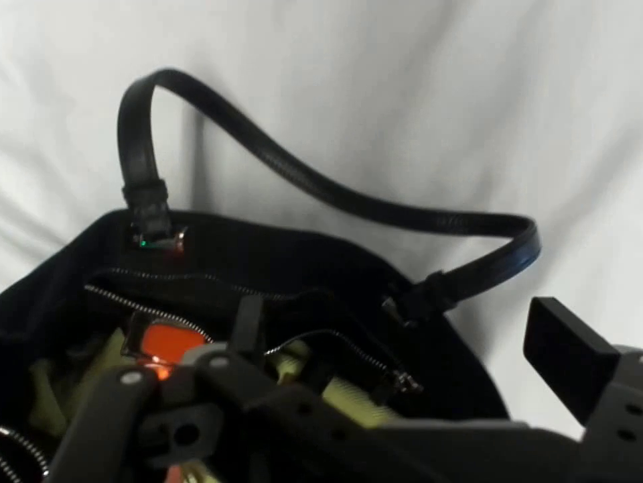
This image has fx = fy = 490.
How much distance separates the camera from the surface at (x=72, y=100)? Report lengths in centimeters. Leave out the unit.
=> 30.5
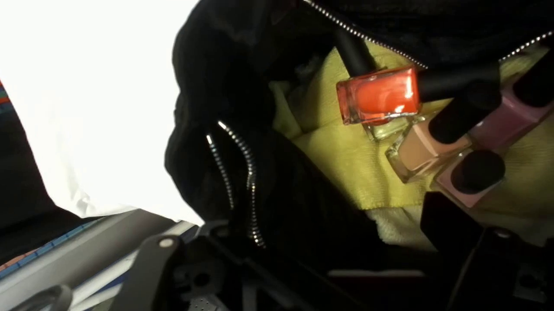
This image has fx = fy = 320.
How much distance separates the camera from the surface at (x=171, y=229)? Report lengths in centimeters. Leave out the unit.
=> 93.1
